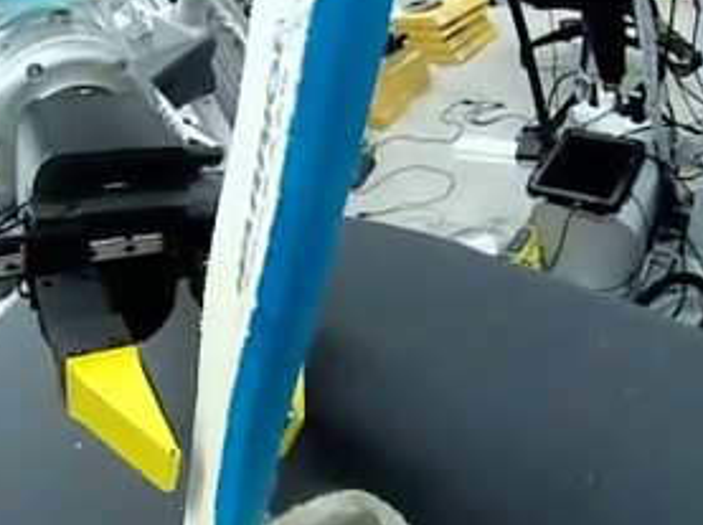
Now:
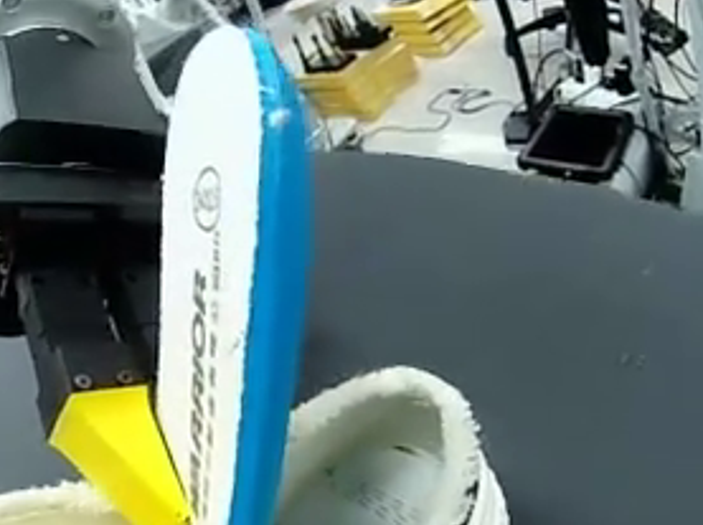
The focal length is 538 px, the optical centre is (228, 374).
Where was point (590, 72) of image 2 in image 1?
[604, 96]
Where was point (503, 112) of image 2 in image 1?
[516, 126]
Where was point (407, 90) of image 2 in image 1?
[420, 97]
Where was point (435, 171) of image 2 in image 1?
[439, 252]
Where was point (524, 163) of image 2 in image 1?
[533, 190]
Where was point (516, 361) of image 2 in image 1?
[493, 470]
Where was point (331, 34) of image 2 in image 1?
hidden
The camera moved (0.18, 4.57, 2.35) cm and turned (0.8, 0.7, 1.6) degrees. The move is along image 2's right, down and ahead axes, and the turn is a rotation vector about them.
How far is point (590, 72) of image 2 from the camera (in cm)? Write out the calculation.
In image 1: (604, 96)
Lens distortion: too large to triangulate
Depth by eye ≈ 87.2 cm
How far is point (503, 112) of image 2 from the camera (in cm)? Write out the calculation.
In image 1: (516, 126)
Lens distortion: too large to triangulate
Depth by eye ≈ 159.2 cm
